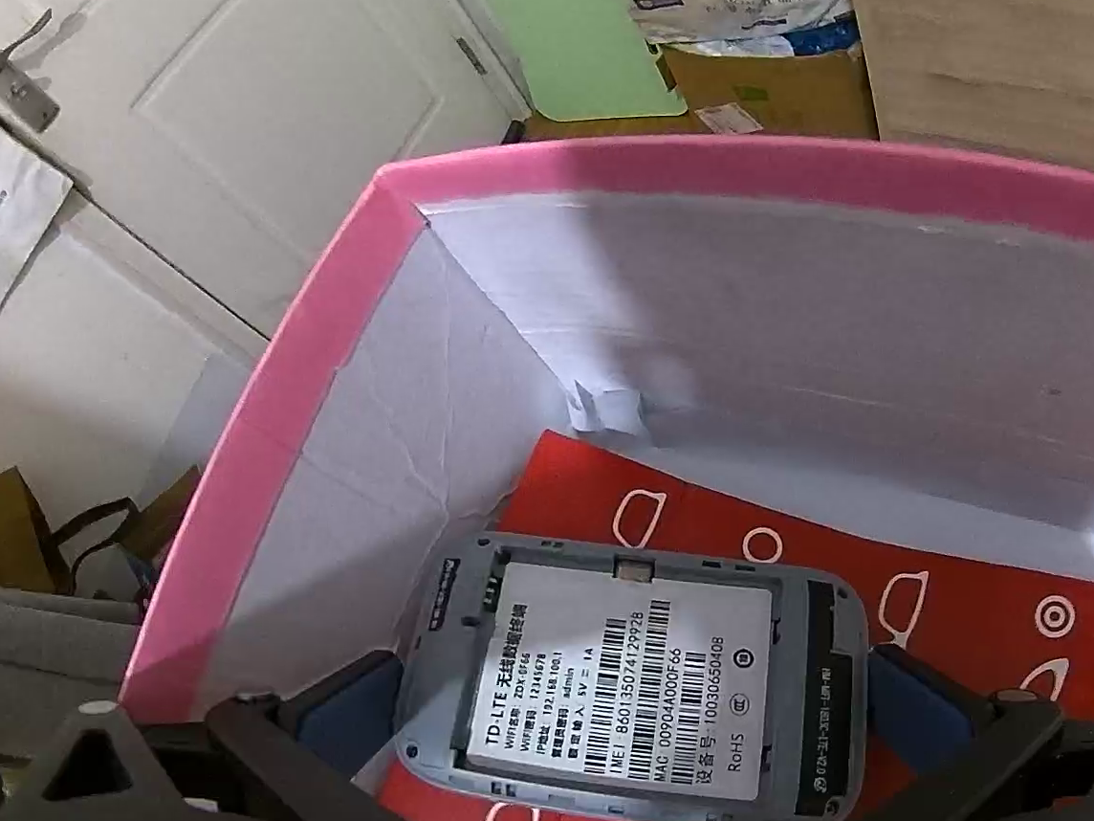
Query: How wide is the grey pocket router at pixel 633,685 from the gripper's point of view? Use meters. Roughly is fine.
Result: I'd say 0.05 metres.
Query: depth check: the white door at pixel 154,72 vs the red sheet at pixel 1062,628, which is farther
Result: The white door.
Query: So how far is the box at pixel 269,444 from the red sheet at pixel 1062,628? Use meters. Roughly is fine.
Result: Roughly 0.17 metres in a straight line.
